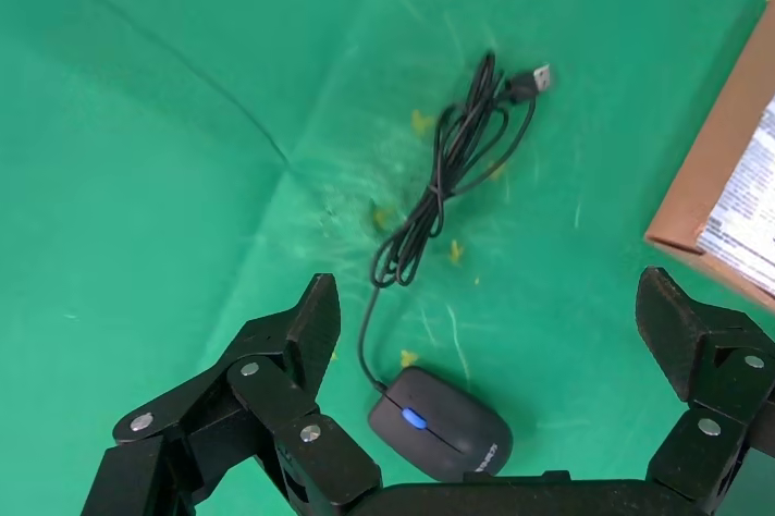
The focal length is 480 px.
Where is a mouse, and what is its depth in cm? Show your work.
Pixel: (429, 418)
Edge pixels: (417, 466), (468, 394)
Size in pixels = sqrt((468 - 417)**2 + (466 - 394)**2) = 88 px
Real size ~ 5.2 cm
Distance = focal length * real size / size in pixels = 480 * 5.2 / 88 = 28.4 cm
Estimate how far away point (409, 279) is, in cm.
25.8
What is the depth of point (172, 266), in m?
0.226
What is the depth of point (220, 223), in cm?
22.7
